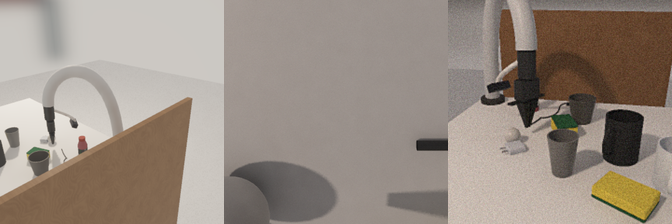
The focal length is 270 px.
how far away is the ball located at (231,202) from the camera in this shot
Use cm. Roughly 11.7 centimetres
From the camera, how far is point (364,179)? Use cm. Roughly 13.7 centimetres
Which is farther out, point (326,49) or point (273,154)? Point (273,154)
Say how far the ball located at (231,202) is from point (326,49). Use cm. Roughly 7.6 centimetres
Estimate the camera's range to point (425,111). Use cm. Roughly 11.6 centimetres
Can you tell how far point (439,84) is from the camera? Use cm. Roughly 11.0 centimetres
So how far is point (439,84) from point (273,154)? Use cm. Roughly 8.5 centimetres
